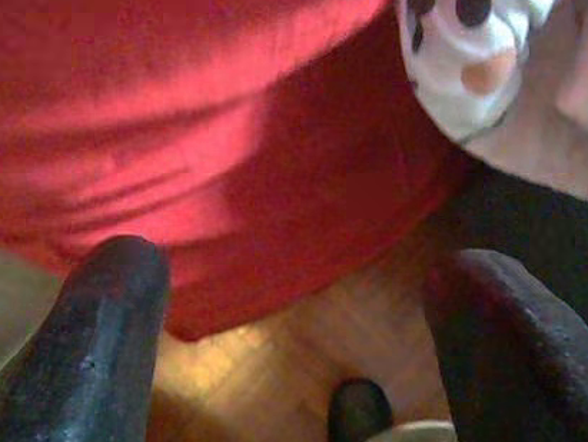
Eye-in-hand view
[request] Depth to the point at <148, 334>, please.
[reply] about 0.080 m
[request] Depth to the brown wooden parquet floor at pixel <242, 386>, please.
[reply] about 0.640 m
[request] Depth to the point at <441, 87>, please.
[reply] about 0.286 m
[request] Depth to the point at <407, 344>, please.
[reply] about 0.646 m
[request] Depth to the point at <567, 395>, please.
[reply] about 0.066 m
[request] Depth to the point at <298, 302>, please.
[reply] about 0.665 m
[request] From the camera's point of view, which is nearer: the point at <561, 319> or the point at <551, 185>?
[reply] the point at <561, 319>
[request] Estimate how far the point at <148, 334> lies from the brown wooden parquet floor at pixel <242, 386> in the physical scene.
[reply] about 0.587 m
